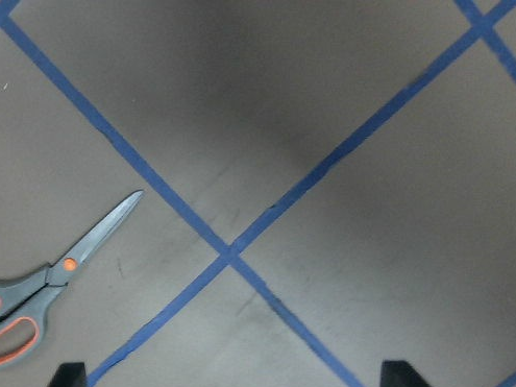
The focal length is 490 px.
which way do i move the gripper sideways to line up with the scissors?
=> Left.
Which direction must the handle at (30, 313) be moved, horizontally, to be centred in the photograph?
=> Right.
